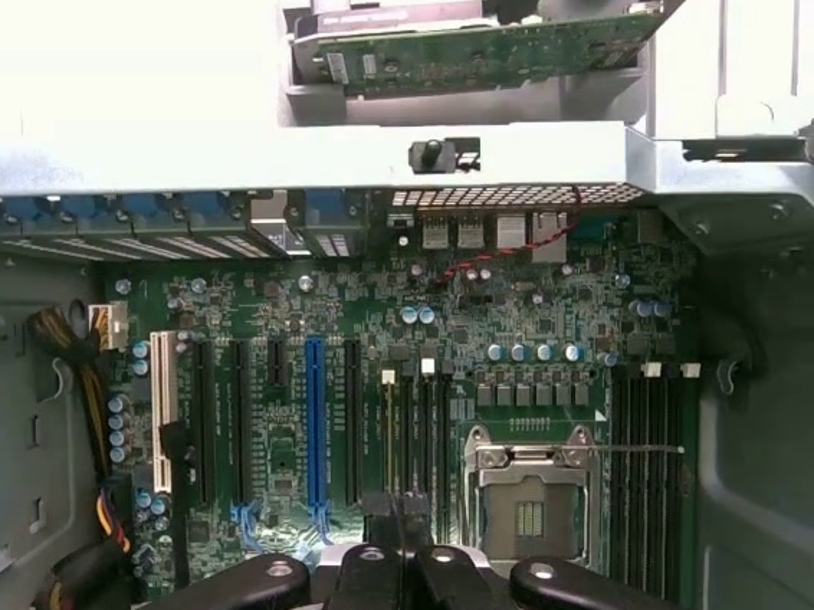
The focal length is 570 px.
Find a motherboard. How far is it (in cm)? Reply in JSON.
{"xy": [512, 390], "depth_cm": 30.7}
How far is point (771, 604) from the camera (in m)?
0.256
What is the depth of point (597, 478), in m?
0.307
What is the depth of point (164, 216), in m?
0.199
